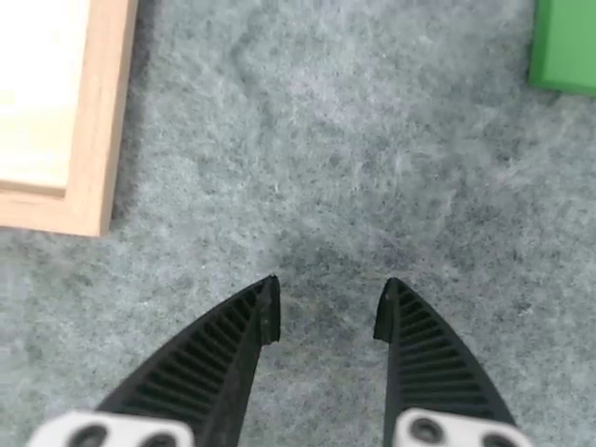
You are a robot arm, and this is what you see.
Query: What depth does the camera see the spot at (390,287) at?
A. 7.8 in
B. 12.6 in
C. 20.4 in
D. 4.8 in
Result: D
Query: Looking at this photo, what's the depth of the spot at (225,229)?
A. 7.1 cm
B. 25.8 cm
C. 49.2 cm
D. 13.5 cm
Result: D
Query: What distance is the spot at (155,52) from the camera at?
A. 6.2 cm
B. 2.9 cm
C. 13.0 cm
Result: C
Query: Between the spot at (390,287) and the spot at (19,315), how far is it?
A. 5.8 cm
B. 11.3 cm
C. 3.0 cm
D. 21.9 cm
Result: B
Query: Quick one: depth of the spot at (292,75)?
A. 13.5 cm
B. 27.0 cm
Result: A
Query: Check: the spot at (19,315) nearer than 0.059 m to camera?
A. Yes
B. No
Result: B
